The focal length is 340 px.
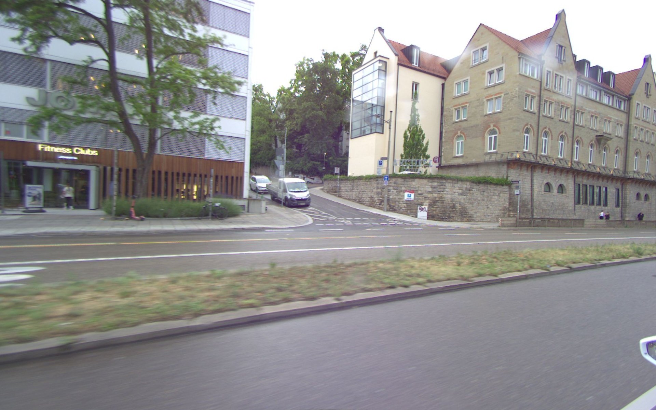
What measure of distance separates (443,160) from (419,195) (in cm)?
1409

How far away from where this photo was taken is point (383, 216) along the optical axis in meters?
26.3

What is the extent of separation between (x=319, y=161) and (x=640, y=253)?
45218mm

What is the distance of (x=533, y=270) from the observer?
7643 millimetres

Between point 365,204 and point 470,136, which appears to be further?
point 470,136

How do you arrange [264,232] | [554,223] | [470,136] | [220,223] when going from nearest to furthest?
[264,232] < [220,223] < [554,223] < [470,136]

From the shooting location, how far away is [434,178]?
1148 inches

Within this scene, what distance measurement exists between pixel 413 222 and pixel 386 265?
56.2 ft

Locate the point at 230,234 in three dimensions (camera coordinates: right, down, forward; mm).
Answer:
(-4185, 1071, 14044)

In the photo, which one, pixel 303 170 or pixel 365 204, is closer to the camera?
pixel 365 204

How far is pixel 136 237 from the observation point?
12.1 meters

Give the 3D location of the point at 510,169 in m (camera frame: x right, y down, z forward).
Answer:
(17.91, -3.58, 33.42)

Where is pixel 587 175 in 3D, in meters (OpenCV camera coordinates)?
(31.11, -3.70, 40.70)

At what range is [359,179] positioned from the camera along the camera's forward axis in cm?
3378

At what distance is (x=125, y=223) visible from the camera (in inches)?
598

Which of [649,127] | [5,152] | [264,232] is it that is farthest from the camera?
[649,127]

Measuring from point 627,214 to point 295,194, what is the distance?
1792 inches

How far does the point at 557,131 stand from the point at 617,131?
14660 millimetres

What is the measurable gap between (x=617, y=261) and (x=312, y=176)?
44.9 metres

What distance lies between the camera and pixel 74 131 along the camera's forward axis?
22.7 m

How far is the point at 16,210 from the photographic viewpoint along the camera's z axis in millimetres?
17283

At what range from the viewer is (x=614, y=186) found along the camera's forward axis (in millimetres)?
44138

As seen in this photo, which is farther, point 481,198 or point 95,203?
point 481,198
